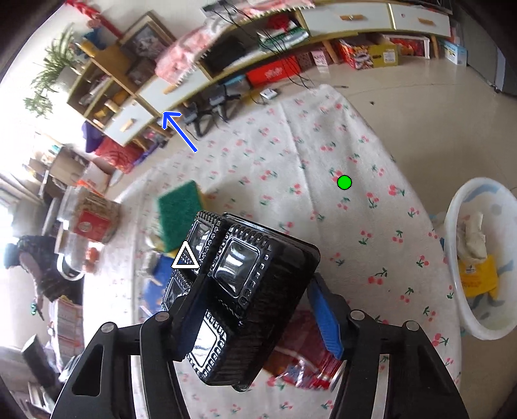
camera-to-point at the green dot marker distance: 185 millimeters
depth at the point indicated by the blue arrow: 914 millimeters
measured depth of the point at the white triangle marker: 153 millimeters
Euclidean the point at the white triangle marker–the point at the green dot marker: 163 millimeters
